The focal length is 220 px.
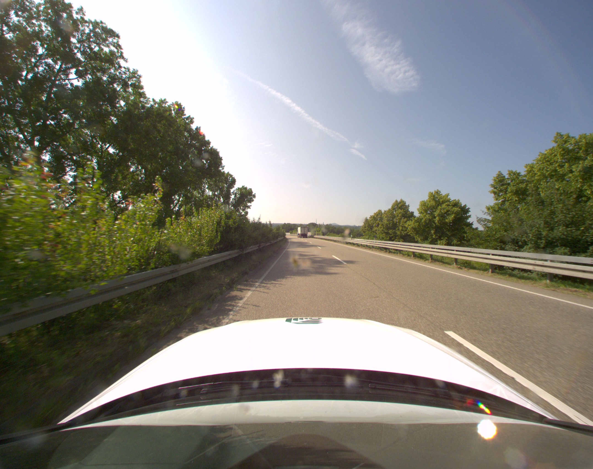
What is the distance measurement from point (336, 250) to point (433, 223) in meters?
16.3

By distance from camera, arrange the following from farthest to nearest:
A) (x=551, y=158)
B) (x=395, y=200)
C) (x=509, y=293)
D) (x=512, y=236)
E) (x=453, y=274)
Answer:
(x=395, y=200)
(x=551, y=158)
(x=512, y=236)
(x=453, y=274)
(x=509, y=293)

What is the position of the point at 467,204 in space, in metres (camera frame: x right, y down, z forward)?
(20.81, -3.50, 27.67)

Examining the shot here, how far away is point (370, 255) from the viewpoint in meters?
15.5

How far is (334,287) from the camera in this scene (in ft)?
20.5

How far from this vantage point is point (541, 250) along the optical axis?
27.0 feet

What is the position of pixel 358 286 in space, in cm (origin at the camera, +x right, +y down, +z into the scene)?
(167, 150, 638)

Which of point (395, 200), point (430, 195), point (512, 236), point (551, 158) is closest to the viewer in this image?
point (512, 236)

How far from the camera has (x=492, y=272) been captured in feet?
28.6

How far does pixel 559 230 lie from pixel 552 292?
147 inches

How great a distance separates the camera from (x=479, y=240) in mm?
10959

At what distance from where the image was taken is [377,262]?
38.4ft

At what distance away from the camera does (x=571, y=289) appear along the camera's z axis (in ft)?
20.0

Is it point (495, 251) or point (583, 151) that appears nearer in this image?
point (495, 251)

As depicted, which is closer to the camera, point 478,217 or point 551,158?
point 478,217

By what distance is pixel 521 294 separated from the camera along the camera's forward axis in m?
5.41

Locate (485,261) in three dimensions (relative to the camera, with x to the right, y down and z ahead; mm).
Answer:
(7234, 1102, 8681)

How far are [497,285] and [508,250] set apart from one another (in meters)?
5.03

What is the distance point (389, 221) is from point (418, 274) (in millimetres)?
36918

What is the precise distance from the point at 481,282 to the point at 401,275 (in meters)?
2.25

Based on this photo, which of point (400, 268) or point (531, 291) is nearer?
point (531, 291)

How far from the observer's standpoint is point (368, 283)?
6.67 m

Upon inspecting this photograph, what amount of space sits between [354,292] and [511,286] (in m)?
4.57
